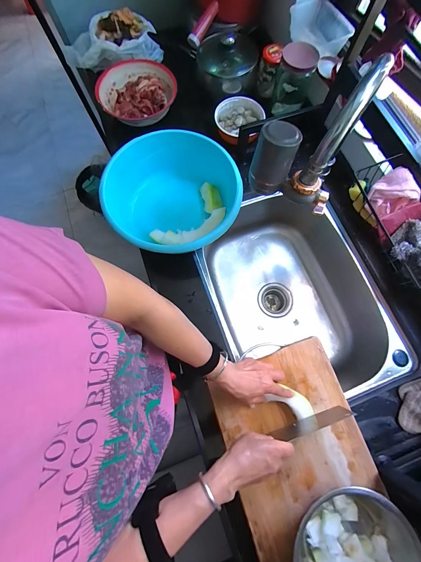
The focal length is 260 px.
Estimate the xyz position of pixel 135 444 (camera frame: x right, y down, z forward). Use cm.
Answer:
(-7.5, 16.4, 27.3)

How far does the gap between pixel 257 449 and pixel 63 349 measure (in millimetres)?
351

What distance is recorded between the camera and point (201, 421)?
733mm

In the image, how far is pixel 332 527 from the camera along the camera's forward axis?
0.491 meters

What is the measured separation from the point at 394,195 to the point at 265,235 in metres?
0.431

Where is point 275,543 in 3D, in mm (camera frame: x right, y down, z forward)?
(123, 483, 506)

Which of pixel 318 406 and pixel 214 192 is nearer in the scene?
pixel 318 406

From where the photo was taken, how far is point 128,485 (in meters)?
0.252

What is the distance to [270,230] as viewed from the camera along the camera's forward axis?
857mm

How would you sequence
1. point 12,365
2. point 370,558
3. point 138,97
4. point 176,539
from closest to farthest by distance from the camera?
point 12,365
point 176,539
point 370,558
point 138,97

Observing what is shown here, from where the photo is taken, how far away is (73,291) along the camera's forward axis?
0.804 ft

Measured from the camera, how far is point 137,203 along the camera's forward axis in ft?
2.320

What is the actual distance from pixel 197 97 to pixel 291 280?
0.700 meters

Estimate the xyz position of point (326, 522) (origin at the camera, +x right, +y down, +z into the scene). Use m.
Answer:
(0.214, 0.438, 0.495)

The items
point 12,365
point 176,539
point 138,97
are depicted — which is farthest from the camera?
point 138,97

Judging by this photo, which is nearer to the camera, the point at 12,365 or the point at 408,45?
the point at 12,365

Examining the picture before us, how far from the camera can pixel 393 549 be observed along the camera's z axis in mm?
485

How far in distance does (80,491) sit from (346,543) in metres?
0.544

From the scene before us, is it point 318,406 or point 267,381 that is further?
point 318,406

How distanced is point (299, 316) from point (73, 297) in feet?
2.367

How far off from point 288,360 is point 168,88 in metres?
0.853

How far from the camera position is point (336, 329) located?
0.799 meters

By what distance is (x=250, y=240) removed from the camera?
0.870 metres
